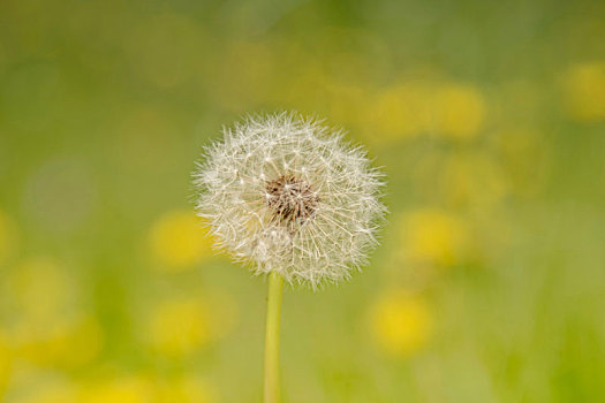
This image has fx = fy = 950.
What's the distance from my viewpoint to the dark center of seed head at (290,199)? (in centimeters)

Roughly 21.3 cm from the viewpoint.

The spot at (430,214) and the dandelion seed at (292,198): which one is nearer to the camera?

The dandelion seed at (292,198) is closest.

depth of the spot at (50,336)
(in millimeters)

Its depth is about 295 mm.

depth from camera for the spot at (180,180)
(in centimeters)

The depth is 31.7 cm.

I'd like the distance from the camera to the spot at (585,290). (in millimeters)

The spot at (585,290) sits about 299 mm away.

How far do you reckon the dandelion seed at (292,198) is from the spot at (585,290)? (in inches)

5.1 in or so.

